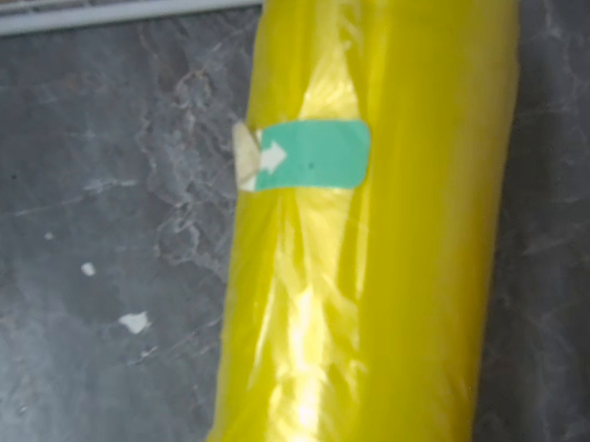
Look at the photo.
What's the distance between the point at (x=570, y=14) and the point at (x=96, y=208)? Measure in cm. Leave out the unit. 13.7
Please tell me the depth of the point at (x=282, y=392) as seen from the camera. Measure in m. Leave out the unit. 0.059
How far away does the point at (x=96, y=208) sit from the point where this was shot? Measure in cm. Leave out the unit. 10.5
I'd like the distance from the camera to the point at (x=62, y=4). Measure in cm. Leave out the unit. 11.0
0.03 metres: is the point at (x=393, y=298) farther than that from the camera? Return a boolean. True
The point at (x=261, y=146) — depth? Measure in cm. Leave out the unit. 7.1
